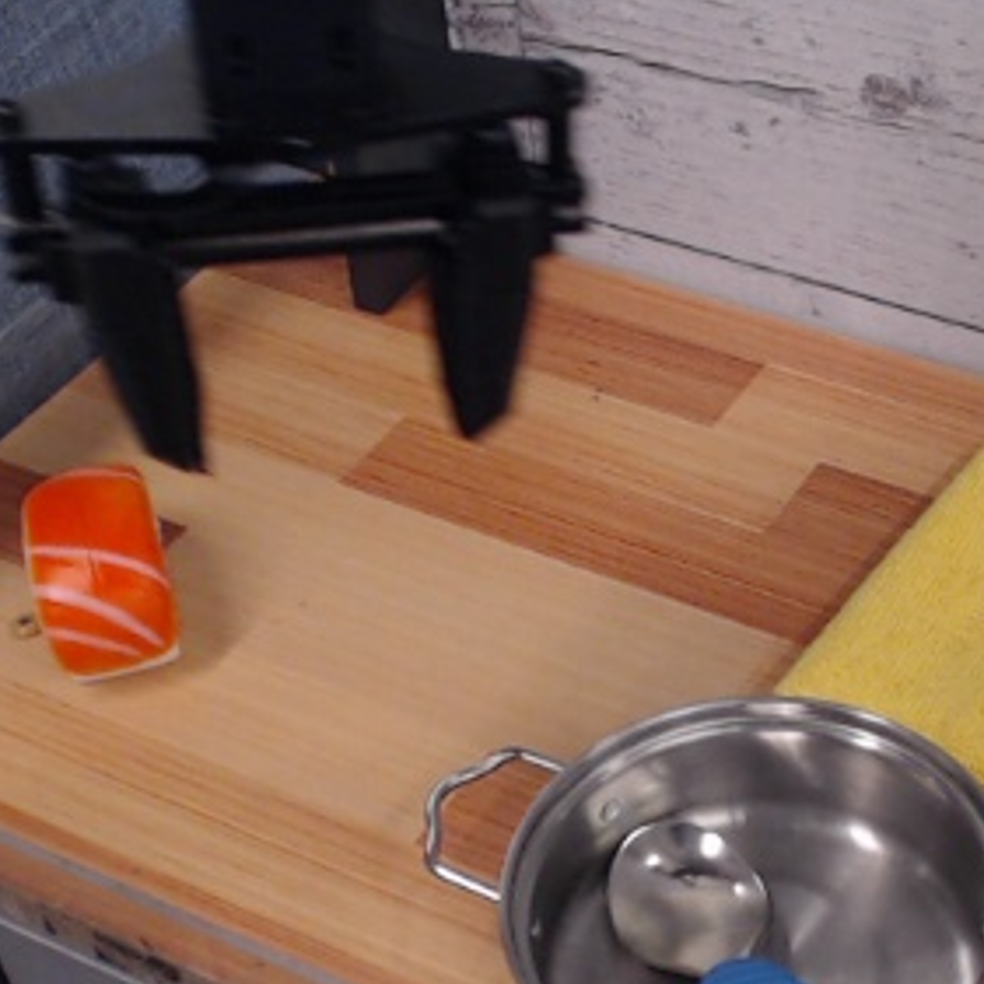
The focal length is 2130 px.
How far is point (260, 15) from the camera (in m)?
0.34
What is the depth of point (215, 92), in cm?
34.5
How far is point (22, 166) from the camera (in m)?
0.35
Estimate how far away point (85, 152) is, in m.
0.35
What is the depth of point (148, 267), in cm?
35.9
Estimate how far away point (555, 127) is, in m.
0.38
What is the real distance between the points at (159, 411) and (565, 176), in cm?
8.4
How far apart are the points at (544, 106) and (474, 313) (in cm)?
3.9
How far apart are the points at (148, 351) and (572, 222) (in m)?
0.08
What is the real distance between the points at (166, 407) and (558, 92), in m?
0.09
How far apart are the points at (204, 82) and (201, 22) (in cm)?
1.1
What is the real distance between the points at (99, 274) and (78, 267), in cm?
0.4
